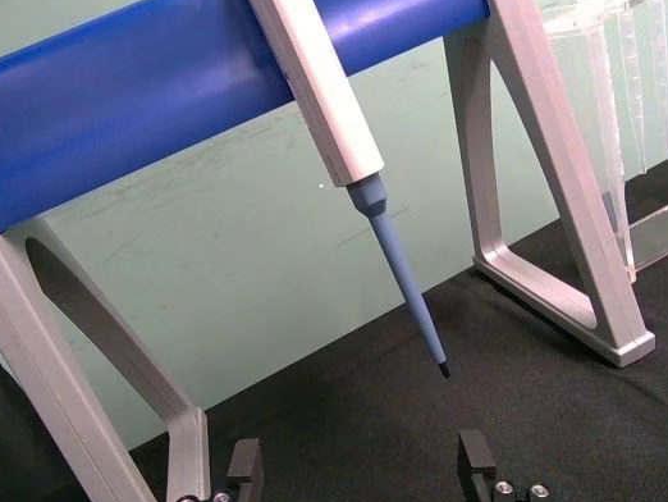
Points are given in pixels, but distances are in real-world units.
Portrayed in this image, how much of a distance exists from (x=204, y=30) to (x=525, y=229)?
733 mm

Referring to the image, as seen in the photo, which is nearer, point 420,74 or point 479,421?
point 479,421

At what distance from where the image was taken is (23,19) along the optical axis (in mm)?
537

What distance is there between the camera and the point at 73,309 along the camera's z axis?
1.035ft

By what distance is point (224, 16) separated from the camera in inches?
9.29

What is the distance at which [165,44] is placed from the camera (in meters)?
0.236

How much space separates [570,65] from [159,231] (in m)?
0.642

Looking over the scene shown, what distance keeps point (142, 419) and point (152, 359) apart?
0.452 metres

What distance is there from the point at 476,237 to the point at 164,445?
1.009ft

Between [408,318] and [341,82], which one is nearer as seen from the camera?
[341,82]

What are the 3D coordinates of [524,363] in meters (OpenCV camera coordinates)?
(0.125, 0.073, 0.327)

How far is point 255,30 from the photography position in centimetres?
23.7

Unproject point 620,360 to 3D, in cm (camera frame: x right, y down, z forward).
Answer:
(17.1, 6.5, 29.7)

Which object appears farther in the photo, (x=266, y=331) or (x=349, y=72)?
(x=266, y=331)

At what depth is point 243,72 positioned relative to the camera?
0.787ft

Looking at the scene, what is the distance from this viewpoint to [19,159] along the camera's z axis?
234 millimetres

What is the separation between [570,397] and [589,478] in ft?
0.174

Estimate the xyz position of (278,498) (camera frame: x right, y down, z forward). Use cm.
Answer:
(-3.4, 15.2, 30.8)

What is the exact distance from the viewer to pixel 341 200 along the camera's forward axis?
0.747 meters

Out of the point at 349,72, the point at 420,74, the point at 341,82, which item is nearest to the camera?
the point at 341,82

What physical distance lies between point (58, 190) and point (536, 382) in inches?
11.36

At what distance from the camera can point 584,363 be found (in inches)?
12.21

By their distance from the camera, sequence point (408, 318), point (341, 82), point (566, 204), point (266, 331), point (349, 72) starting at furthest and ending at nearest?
1. point (266, 331)
2. point (408, 318)
3. point (566, 204)
4. point (349, 72)
5. point (341, 82)
